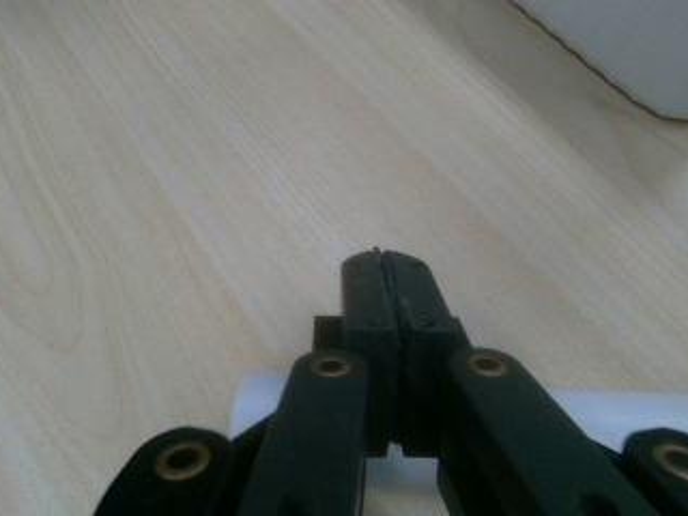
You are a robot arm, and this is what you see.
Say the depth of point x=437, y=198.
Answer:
158 mm
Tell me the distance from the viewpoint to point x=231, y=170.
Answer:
164 mm
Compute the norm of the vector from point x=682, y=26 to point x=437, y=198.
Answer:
90 mm
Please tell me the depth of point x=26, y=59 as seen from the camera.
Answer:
188 mm
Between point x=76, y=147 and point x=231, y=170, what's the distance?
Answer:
59 mm
